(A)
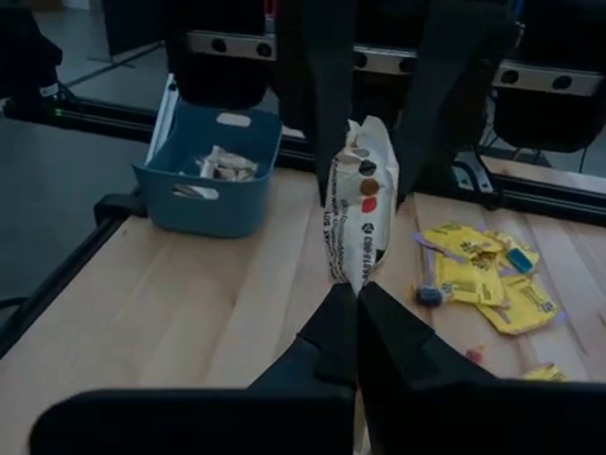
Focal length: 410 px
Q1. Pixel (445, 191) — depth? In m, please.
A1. It's 0.59 m away.

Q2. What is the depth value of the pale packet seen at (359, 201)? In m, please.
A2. Roughly 0.11 m from the viewpoint.

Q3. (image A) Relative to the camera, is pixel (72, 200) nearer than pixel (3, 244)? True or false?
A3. false

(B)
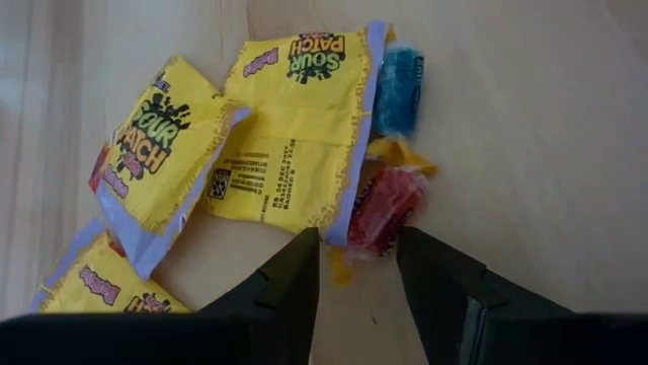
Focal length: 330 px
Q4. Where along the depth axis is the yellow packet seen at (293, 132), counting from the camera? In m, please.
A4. The yellow packet seen at (293, 132) sits about 0.12 m away.

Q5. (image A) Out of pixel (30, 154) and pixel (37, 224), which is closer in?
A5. The closer one is pixel (37, 224).

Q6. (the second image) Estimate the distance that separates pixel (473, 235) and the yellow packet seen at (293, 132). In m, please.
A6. It's about 0.07 m.

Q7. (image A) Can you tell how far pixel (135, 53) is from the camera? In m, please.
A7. Pixel (135, 53) sits about 3.75 m away.

